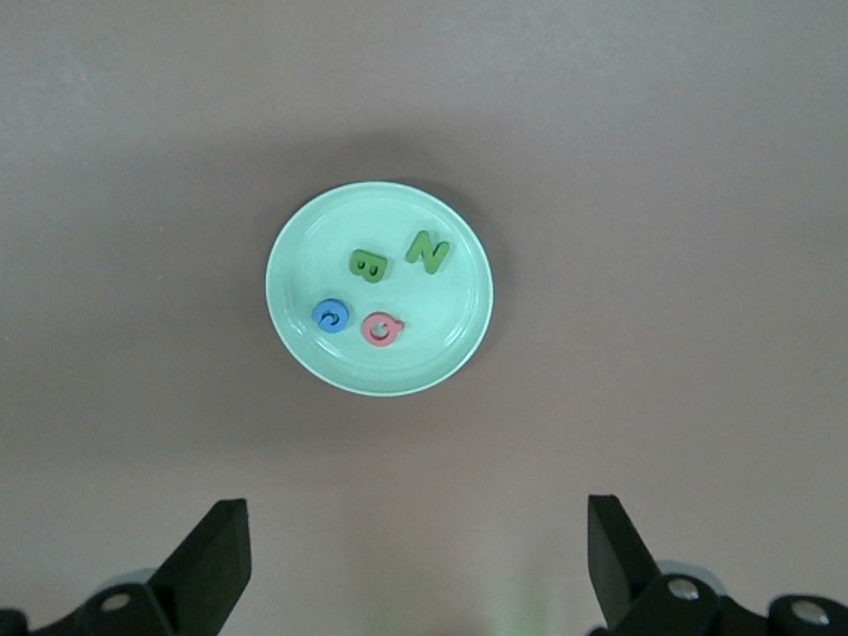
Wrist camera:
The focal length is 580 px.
1. What's the distance between the gripper's fingertips and the pale mint green plate at (x=374, y=217)?
Roughly 36.5cm.
